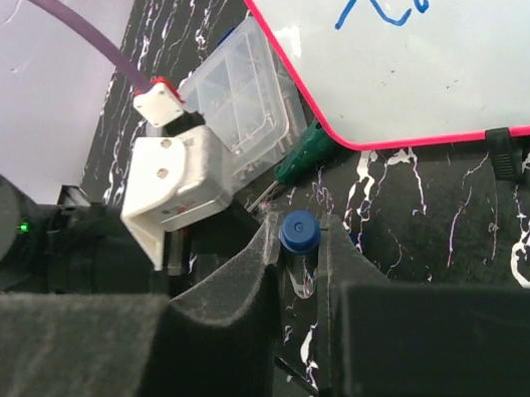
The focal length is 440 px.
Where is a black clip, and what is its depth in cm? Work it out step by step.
Location: (501, 150)
Edges: (499, 128), (511, 182)
Span in the image = sqrt((511 - 499)**2 + (182 - 128)**2) = 55 px
Real span ~ 3.3 cm
Distance from the camera = focal length * real span / span in the image = 440 * 3.3 / 55 = 26.4 cm
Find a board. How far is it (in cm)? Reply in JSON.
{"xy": [503, 56], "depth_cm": 22.1}
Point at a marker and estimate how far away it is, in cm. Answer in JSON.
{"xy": [300, 233], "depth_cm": 12.1}
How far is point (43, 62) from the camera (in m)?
0.696
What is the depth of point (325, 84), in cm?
29.5
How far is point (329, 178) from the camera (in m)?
0.366
